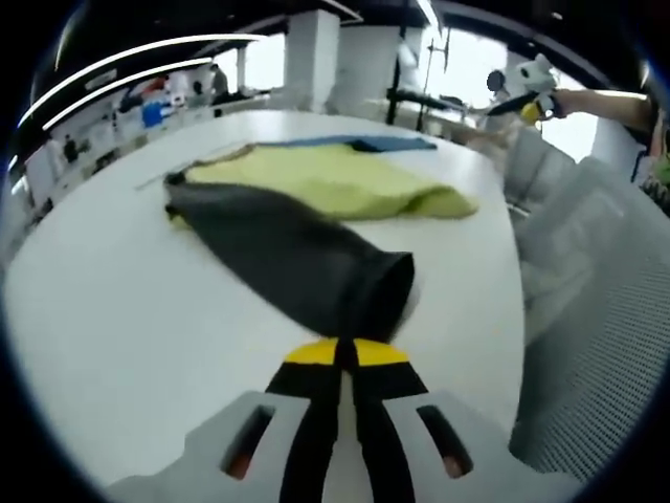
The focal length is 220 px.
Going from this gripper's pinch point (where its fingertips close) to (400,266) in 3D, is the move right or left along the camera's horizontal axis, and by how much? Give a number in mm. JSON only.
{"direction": "right", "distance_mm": 40}

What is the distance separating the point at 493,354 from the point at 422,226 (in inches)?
5.80

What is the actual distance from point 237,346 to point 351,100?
4.991 metres

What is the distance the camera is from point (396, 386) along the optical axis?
0.068 metres

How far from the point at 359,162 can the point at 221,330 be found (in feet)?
1.000

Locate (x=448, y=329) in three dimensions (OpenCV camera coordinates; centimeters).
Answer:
(7.3, 5.8, 13.5)

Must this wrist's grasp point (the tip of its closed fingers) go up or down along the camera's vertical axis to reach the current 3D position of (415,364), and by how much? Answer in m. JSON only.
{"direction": "down", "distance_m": 0.021}

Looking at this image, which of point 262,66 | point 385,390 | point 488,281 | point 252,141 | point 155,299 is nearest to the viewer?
point 385,390

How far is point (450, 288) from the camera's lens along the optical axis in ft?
0.536

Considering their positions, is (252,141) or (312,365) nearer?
(312,365)

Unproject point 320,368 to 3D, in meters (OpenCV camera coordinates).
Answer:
(-0.009, 0.051, 0.082)

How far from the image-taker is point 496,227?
243 millimetres

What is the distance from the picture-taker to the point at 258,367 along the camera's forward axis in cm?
10.8

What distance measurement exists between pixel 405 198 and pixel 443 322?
0.137 metres

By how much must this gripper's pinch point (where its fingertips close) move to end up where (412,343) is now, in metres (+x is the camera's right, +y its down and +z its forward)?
(0.047, 0.011, 0.003)

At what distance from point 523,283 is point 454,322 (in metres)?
0.132

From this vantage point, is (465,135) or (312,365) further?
(465,135)

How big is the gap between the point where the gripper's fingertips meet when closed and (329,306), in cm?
1.8

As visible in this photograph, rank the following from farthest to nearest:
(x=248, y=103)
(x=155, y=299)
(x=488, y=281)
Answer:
(x=248, y=103)
(x=488, y=281)
(x=155, y=299)

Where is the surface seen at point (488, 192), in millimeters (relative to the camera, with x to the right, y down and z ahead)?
(265, -99, 335)

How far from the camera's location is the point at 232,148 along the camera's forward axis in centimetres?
40.8

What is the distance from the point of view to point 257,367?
0.108m

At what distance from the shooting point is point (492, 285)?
0.551ft

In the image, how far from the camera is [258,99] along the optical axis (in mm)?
2145

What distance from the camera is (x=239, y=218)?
0.577 feet

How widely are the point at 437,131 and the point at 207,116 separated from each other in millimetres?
2439

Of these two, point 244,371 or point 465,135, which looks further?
point 465,135
